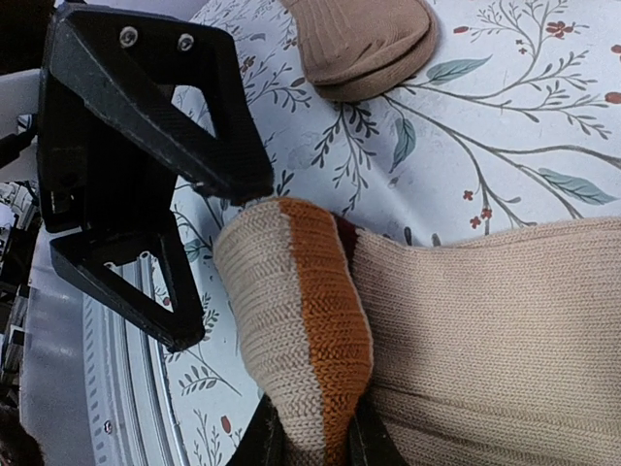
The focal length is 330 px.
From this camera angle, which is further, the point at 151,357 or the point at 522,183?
the point at 151,357

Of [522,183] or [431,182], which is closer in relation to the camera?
[522,183]

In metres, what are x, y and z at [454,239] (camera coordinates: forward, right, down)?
(0.104, 0.048, 0.003)

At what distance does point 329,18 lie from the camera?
18.6 cm

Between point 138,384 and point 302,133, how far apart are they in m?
0.183

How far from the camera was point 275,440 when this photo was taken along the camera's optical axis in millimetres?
63

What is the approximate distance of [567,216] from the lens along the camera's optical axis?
8.3 centimetres

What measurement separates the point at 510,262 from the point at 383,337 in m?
0.047

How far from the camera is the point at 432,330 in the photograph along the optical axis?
93mm

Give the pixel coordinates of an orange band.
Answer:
(335, 320)

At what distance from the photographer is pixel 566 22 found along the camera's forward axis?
100 millimetres

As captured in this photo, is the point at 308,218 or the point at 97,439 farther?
the point at 97,439

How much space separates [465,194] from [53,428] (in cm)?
44.2

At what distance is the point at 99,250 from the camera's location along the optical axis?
0.122 m

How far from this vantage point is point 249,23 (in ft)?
0.923

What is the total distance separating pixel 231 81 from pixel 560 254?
4.48 inches

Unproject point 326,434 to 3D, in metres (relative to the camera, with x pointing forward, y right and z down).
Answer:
(0.064, 0.003, 0.045)

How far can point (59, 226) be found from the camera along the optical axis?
12.6 cm
